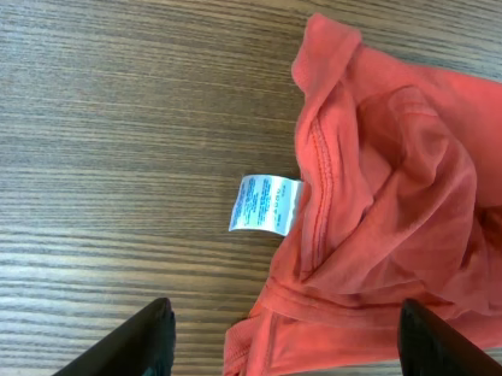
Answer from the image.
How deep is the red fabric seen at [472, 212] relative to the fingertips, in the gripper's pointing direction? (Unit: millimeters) 124 millimeters
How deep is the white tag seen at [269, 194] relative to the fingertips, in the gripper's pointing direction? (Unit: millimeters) 122 millimeters
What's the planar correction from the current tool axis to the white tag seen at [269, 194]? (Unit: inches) 0.4 inches left; 1.2 inches down
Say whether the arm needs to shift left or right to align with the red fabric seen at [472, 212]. Right
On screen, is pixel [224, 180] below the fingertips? No
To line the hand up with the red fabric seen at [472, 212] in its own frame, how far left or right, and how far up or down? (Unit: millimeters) 107 millimeters right; 44 millimeters down
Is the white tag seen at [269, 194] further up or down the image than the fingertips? Up
